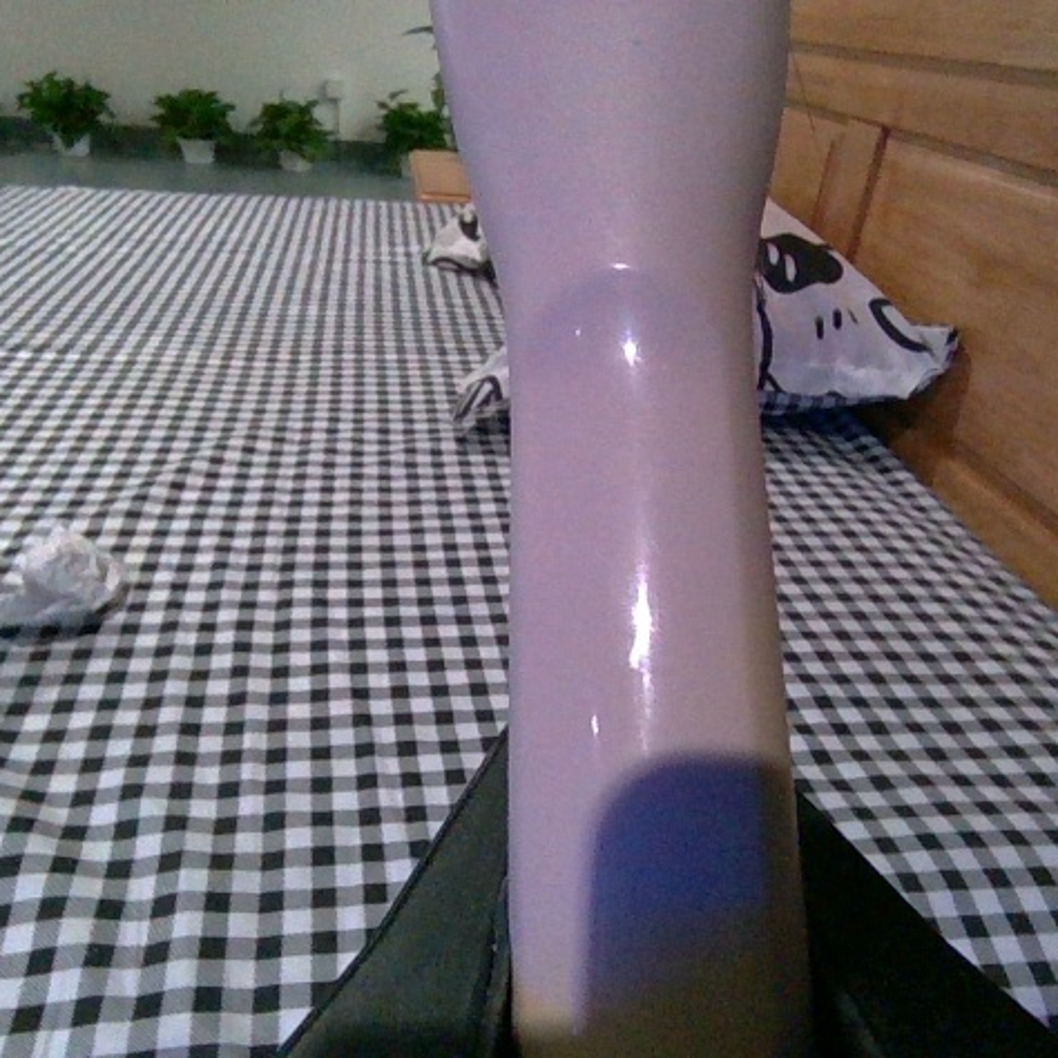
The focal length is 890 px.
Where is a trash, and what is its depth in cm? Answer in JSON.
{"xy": [54, 574], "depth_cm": 49.9}
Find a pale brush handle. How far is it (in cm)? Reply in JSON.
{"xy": [641, 516], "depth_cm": 7.7}
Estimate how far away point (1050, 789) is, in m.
0.46
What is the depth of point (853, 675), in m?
0.53
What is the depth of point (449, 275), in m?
1.17
